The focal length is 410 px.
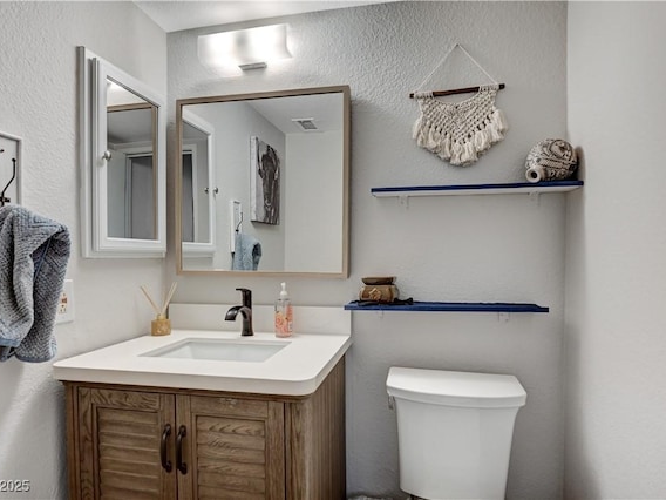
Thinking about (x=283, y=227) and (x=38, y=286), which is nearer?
(x=38, y=286)

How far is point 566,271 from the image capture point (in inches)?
61.4

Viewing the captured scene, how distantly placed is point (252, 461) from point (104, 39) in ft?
5.26

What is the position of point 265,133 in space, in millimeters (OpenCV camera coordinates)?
(-293, -509, 1784)

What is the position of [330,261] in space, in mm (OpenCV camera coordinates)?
(-12, 47, 1738)

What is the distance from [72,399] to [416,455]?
3.75ft

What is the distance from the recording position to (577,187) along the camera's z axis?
1.43 metres

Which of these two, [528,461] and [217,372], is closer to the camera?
[217,372]

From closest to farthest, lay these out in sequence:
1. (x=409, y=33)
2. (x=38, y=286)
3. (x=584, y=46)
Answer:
(x=38, y=286), (x=584, y=46), (x=409, y=33)

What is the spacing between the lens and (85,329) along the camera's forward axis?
4.76 feet

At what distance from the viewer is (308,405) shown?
45.7 inches

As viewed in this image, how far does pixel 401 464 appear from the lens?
4.79ft

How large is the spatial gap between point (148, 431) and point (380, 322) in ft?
3.05

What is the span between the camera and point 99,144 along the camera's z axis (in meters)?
1.48

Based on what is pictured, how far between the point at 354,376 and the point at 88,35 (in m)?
1.66

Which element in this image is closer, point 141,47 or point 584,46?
point 584,46

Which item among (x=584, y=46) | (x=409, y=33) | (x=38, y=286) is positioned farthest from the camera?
(x=409, y=33)

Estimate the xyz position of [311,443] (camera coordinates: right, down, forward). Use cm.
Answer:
(-6, 56, 118)

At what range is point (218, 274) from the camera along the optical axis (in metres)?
1.86

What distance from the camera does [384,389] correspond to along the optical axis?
172 centimetres

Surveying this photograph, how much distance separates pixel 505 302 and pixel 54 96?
178cm

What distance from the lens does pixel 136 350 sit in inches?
58.9

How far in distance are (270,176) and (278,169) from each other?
0.05 meters
